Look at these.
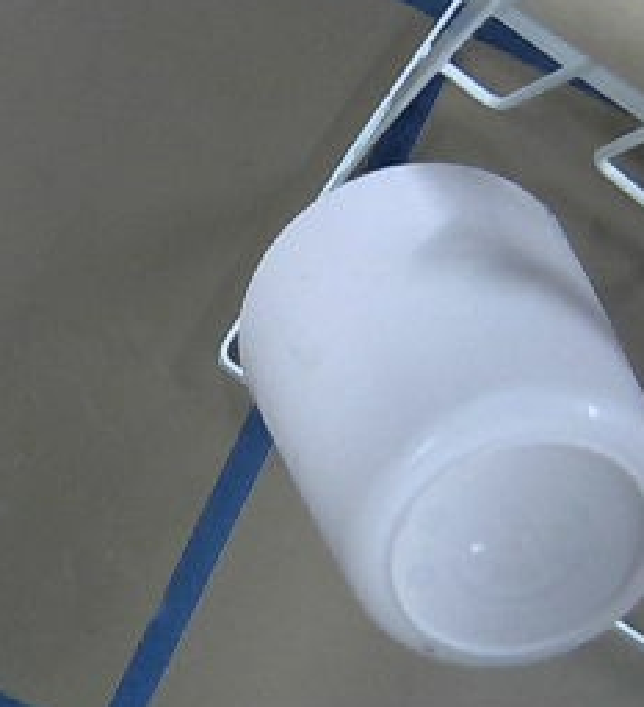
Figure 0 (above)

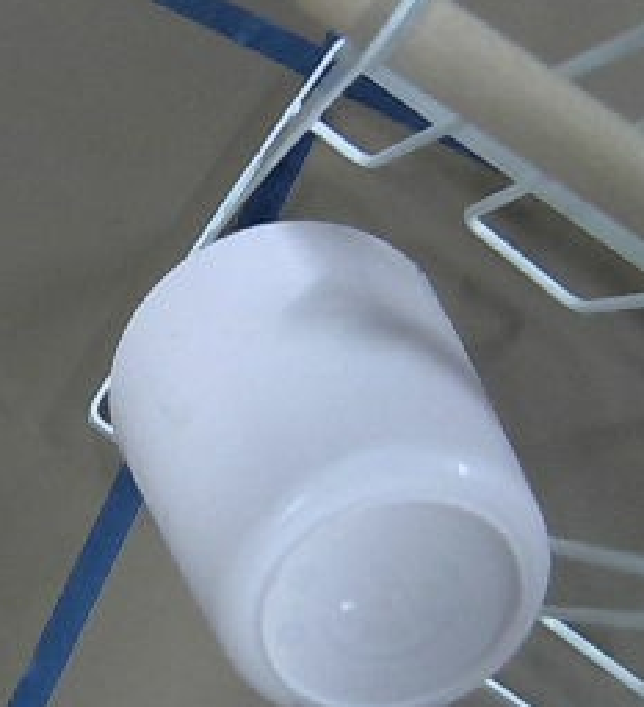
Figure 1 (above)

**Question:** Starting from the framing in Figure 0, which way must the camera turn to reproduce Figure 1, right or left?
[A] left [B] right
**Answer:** B

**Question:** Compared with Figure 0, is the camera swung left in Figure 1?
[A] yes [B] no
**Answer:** B

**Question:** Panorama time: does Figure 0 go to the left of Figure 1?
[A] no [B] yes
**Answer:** B

